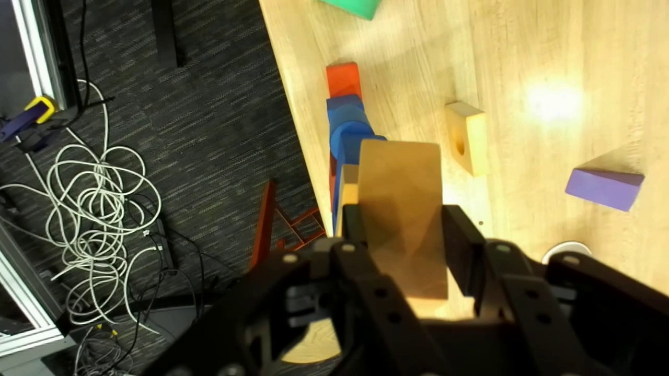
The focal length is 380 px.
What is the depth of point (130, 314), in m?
1.530
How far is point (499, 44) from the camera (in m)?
0.468
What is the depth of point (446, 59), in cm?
47.2
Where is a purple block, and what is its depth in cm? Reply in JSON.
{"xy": [609, 188], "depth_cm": 50.8}
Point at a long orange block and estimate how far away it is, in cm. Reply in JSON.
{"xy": [342, 72], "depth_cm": 43.6}
